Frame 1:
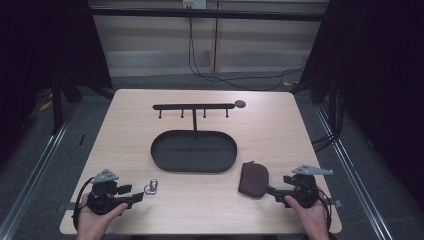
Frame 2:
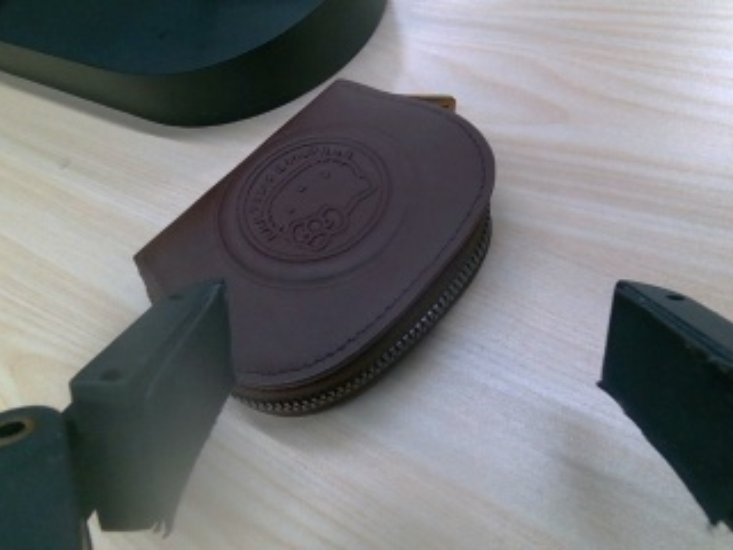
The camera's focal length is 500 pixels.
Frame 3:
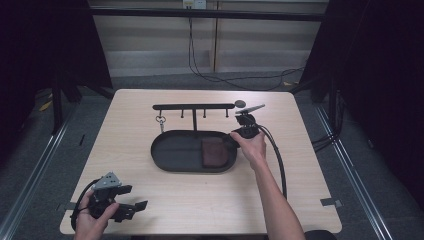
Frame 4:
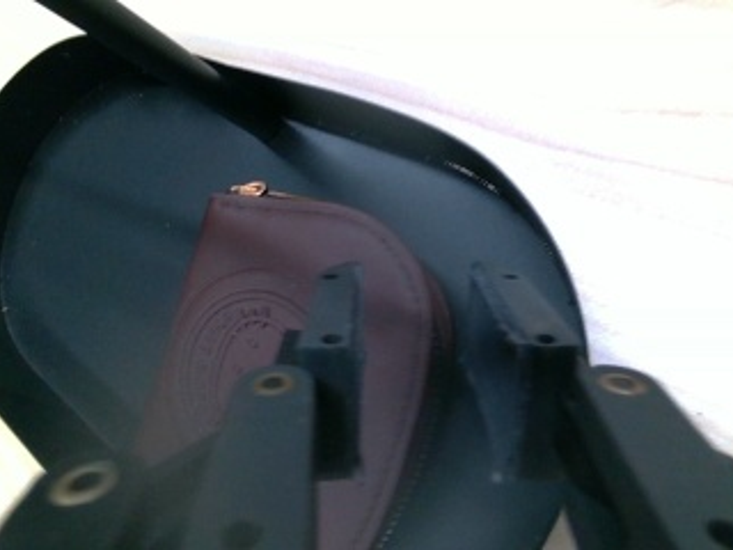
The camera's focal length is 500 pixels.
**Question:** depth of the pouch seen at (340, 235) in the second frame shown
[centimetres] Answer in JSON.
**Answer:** {"result_cm": 15}

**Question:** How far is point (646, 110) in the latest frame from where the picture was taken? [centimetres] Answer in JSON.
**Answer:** {"result_cm": 14}

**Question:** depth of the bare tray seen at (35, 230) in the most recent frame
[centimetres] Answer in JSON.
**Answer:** {"result_cm": 25}

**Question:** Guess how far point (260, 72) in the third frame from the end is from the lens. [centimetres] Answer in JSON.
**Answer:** {"result_cm": 20}

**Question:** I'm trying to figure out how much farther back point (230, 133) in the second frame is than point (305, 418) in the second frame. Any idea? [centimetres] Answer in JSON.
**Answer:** {"result_cm": 7}

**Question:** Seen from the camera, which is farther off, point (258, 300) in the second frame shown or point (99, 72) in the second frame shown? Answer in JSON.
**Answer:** {"result": "point (99, 72) in the second frame shown"}

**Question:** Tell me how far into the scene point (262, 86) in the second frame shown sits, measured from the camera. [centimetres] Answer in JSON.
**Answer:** {"result_cm": 21}

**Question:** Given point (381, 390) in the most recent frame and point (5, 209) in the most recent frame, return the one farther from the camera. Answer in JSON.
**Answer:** {"result": "point (5, 209) in the most recent frame"}

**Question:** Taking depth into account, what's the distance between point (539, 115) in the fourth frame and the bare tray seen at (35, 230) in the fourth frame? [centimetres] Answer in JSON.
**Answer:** {"result_cm": 25}

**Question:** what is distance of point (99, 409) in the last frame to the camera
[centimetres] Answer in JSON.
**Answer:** {"result_cm": 21}

